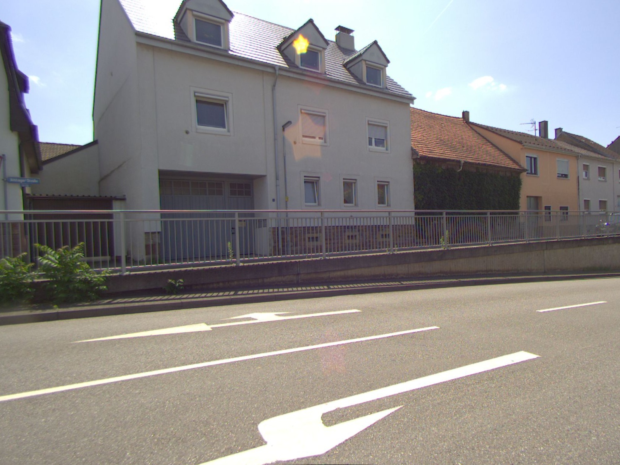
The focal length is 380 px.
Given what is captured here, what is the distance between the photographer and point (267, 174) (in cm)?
1639

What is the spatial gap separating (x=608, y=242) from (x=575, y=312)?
51.3 ft

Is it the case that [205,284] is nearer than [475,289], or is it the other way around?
[205,284]

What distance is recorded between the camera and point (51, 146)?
98.6 ft

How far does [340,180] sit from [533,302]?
11.1 meters

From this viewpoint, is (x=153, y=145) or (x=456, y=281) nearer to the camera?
(x=456, y=281)

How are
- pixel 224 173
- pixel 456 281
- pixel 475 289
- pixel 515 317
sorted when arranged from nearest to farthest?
1. pixel 515 317
2. pixel 475 289
3. pixel 456 281
4. pixel 224 173

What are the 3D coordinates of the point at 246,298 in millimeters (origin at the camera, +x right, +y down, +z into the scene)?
(-1385, 1402, 8444)

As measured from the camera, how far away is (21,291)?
7.29 meters

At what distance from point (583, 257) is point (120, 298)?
65.3ft

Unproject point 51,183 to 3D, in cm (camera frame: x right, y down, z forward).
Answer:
(-1269, -232, 1967)

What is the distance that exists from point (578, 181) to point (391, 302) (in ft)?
106

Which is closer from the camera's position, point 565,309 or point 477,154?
point 565,309

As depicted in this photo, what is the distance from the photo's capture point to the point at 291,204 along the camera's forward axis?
17.0m

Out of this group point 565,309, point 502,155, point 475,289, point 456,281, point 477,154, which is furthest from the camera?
point 502,155

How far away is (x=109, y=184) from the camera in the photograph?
17.8 meters

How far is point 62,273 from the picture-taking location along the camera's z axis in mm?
7642

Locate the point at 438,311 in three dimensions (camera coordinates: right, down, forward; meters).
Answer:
(2.62, 1.55, 7.64)

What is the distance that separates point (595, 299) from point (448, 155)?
1445 centimetres

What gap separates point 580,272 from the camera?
15642mm

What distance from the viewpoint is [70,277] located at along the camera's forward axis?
25.0 ft

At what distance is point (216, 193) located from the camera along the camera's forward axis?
16914mm

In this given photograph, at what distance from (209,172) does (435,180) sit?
12.9 metres
